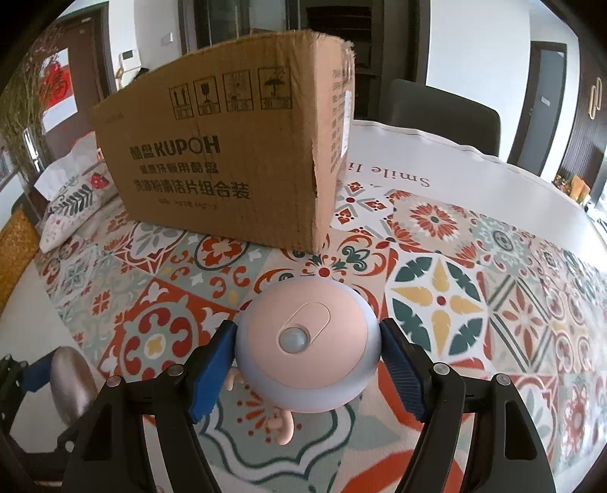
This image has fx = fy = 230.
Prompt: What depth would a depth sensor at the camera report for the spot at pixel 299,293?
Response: 10.8 centimeters

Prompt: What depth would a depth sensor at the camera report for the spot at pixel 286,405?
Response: 8.6 centimeters

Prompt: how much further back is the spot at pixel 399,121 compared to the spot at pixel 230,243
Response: 35.3 centimeters

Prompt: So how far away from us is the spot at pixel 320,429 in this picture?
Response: 10.2 centimeters

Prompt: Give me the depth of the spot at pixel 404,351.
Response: 8.4 centimeters

